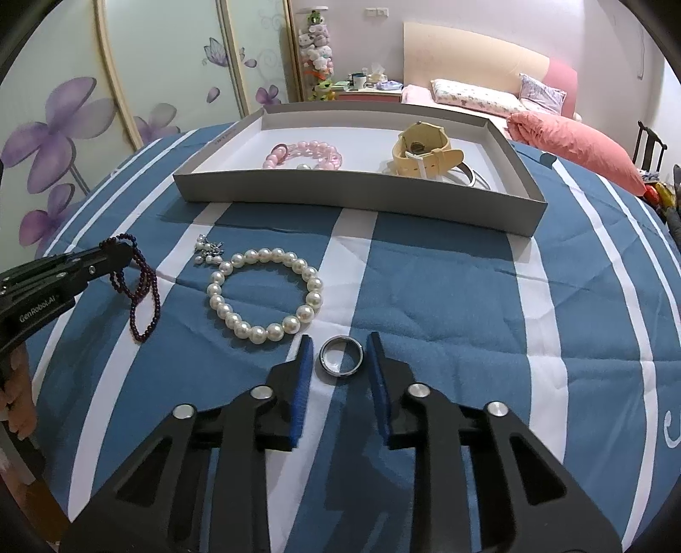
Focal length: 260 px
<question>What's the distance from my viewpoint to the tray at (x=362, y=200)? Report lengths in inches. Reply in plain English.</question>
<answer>Around 7.3 in.</answer>
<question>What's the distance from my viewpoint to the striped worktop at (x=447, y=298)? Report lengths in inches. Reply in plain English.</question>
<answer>Around 5.6 in.</answer>
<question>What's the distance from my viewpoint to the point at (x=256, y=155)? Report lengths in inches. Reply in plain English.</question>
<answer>Around 10.9 in.</answer>
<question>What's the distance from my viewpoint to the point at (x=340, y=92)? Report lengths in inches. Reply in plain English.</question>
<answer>Around 60.3 in.</answer>
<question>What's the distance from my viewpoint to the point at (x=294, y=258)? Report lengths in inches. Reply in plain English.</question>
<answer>Around 6.3 in.</answer>
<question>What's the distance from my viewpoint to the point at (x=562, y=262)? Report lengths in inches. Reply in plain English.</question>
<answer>Around 5.9 in.</answer>
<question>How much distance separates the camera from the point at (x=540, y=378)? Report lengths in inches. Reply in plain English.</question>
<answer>4.1 in.</answer>
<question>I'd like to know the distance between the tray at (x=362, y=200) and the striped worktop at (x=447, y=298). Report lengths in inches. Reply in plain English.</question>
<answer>About 3.6 in apart.</answer>
